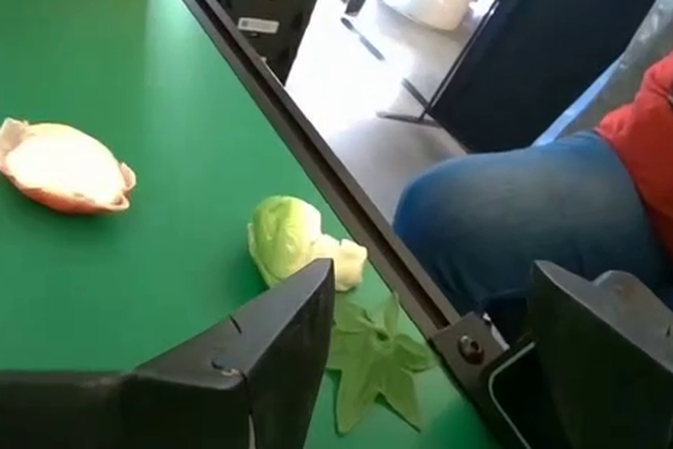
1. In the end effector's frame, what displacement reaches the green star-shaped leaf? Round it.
From the current fingertip position, the green star-shaped leaf is reached by moving 0.01 metres left, 0.03 metres down and 0.01 metres forward.
